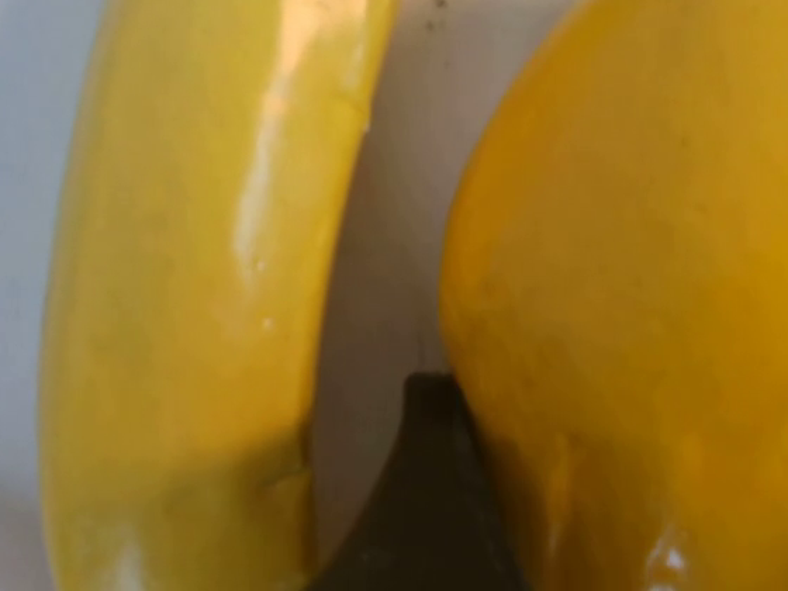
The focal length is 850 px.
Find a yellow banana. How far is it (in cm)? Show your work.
Location: (223, 118)
Edge pixels: (60, 224), (328, 267)
Span in the image = sqrt((328 - 60)^2 + (267 - 224)^2) = 271 px
True span ≈ 3.4 cm
Distance = focal length * true span / span in the image = 850 * 3.4 / 271 = 10.7 cm
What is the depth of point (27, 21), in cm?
13.2
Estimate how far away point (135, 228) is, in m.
0.102
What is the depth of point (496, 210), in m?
0.100
